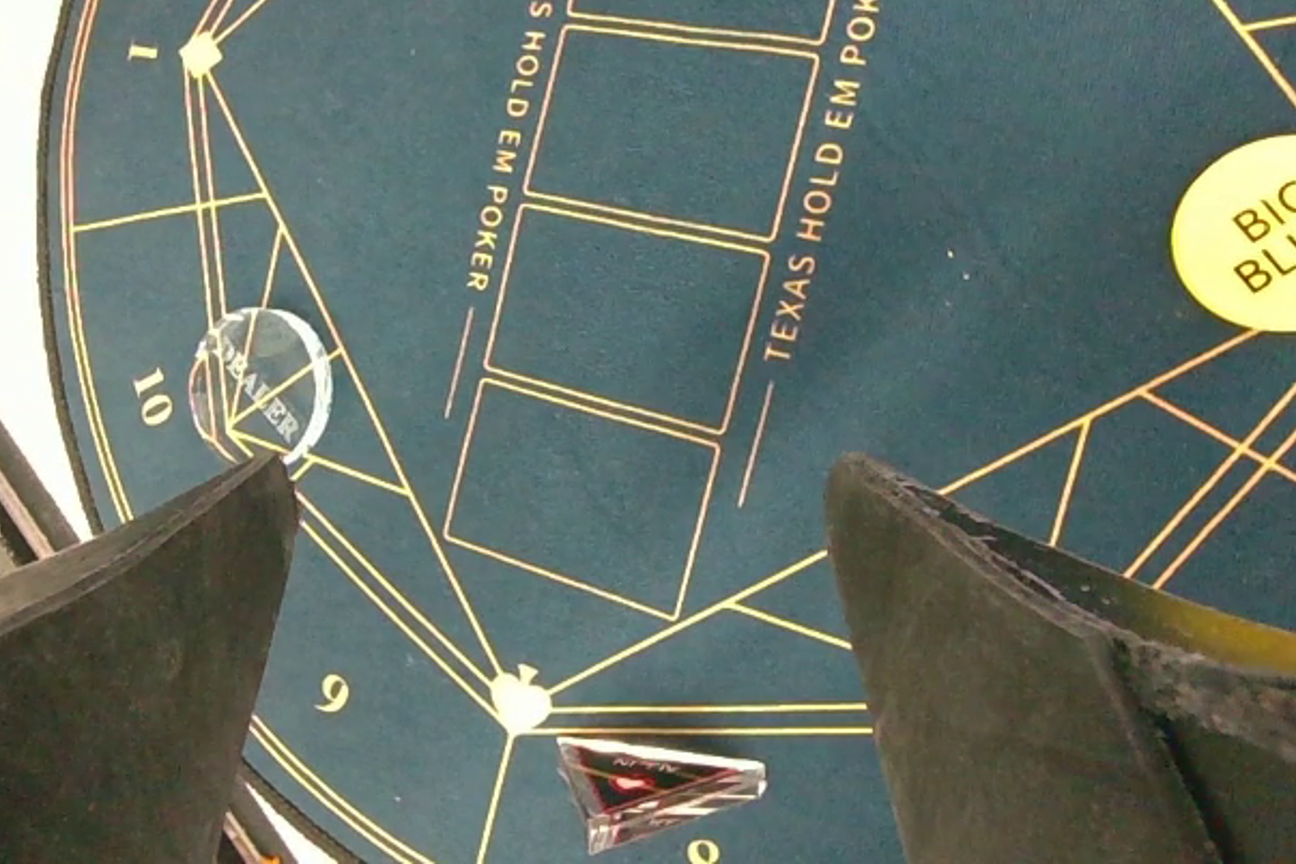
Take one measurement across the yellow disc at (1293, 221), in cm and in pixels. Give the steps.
Actual size ≈ 5.0 cm
Edge pixels: (1293, 136), (1293, 329)
Size in the image = 329 − 136 = 193 px
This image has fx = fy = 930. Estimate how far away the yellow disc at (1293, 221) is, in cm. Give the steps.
Distance from the camera = focal length × actual size ÷ size in the image = 930 × 5.0 ÷ 193 = 24.1 cm
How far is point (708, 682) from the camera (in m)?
0.298
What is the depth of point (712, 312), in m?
0.300
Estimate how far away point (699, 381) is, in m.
0.301
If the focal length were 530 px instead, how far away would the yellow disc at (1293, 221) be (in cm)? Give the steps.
Distance from the camera = focal length × actual size ÷ size in the image = 530 × 5.0 ÷ 193 = 13.7 cm
